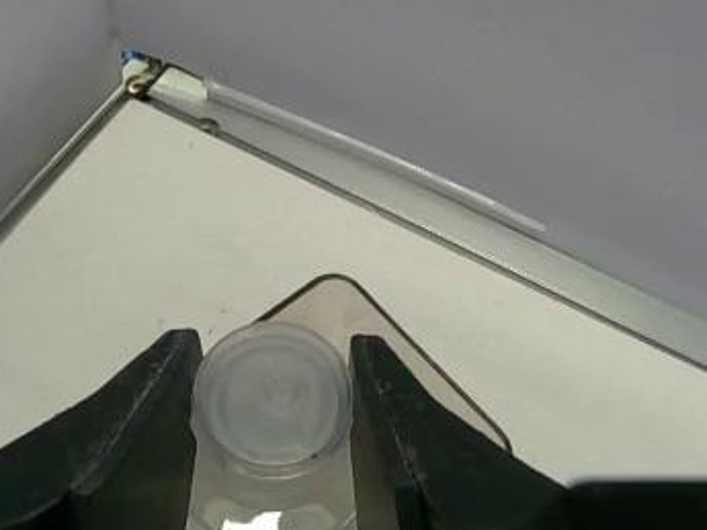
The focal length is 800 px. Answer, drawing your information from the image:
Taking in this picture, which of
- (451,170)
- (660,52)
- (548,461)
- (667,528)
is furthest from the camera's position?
(451,170)

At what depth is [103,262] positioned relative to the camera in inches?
12.13

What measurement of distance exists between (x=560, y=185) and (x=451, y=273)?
0.06 m

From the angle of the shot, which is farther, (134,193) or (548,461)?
(134,193)

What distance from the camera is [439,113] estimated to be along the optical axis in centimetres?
34.0

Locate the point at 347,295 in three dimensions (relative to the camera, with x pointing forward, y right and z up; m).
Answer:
(0.303, -0.003, -0.012)

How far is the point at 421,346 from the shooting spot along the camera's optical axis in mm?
300

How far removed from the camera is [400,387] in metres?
0.11

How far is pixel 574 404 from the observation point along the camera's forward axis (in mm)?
311

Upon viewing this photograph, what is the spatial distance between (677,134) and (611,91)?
0.03 metres

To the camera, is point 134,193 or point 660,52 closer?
point 660,52

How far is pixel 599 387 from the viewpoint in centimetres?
31.6

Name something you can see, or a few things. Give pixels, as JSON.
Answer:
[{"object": "small clear bottle", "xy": [267, 463]}]

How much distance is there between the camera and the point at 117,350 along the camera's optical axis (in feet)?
0.95

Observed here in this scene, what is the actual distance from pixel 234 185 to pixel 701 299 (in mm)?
207

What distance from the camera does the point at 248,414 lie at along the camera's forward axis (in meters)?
0.13

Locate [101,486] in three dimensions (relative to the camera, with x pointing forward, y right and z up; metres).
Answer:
(0.080, -0.026, -0.023)

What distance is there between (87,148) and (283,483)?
24.5 centimetres
